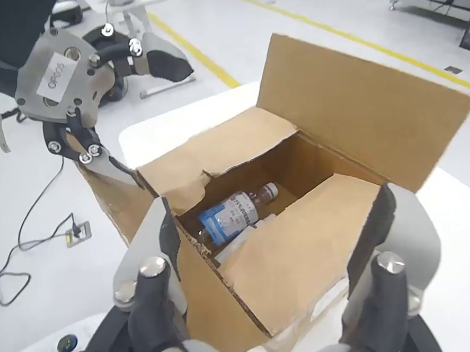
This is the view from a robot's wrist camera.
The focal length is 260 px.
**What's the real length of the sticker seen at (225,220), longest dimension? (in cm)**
It's about 8.5 cm long.

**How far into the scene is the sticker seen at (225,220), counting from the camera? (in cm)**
It's roughly 41.3 cm from the lens.

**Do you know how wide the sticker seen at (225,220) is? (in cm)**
Looks like 6.1 cm.

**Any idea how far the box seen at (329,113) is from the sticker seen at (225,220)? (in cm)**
Looks like 22.7 cm.

